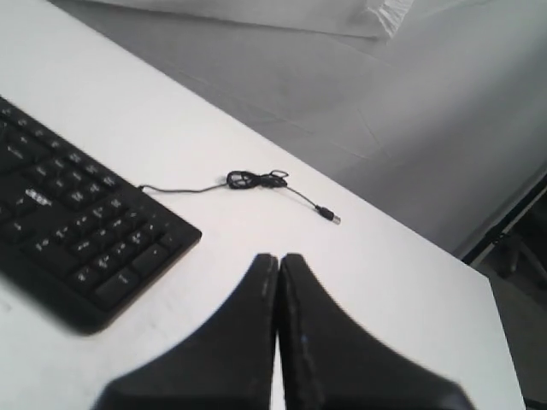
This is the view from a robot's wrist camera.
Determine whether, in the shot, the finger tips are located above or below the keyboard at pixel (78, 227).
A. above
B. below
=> B
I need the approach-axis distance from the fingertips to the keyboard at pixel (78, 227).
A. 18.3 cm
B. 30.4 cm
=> A
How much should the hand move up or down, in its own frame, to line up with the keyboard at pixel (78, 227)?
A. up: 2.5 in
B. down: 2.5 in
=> B
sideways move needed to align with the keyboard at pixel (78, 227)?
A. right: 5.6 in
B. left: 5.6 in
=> B
